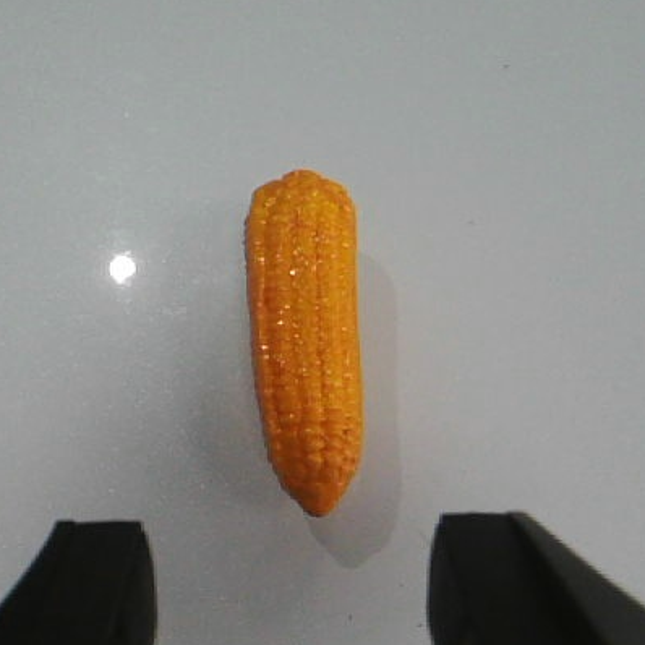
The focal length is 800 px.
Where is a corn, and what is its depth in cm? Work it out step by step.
Position in the image: (300, 226)
Endpoints: (298, 170), (311, 514)
Size in the image = √((311 - 298)² + (514 - 170)²) = 344 px
Real size ≈ 13.5 cm
Distance from the camera = focal length · real size / size in the image = 800 · 13.5 / 344 = 31.4 cm
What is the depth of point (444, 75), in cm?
37.7
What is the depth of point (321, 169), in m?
0.367
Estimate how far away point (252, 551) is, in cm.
30.7
